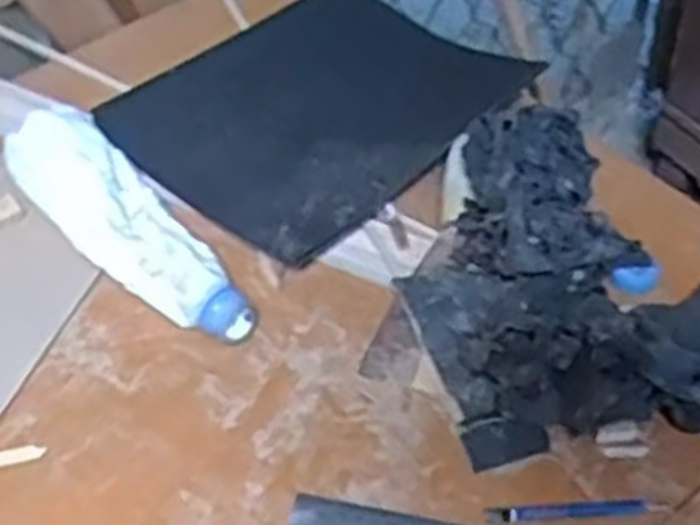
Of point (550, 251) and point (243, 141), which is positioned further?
point (243, 141)

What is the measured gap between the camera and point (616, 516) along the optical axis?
61.4 cm

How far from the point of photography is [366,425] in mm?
665

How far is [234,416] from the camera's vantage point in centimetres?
66.9

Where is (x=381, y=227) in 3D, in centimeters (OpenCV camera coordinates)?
(2.2, -2.4, 76.3)

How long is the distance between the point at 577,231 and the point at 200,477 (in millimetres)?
291

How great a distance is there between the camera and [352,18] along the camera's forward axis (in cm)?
92.5

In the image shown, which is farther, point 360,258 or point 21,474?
point 360,258

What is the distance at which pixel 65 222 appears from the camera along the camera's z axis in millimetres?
738

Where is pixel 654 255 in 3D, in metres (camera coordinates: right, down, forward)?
(0.205, -0.005, 0.743)

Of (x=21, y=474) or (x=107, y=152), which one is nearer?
(x=21, y=474)

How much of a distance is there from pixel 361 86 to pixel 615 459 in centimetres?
36.5

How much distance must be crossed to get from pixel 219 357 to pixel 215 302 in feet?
0.12

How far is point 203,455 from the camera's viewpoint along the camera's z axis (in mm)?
649

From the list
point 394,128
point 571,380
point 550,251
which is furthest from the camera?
point 394,128

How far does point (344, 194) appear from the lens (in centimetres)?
76.5

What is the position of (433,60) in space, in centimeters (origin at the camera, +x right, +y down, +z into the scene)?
(6.6, -15.9, 87.4)

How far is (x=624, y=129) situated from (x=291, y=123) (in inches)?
51.79

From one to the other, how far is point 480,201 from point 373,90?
168 mm

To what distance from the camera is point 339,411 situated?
0.67 meters

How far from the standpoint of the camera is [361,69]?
0.88 meters

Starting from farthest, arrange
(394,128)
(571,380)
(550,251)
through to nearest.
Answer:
1. (394,128)
2. (550,251)
3. (571,380)

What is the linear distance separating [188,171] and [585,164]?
28.0 centimetres
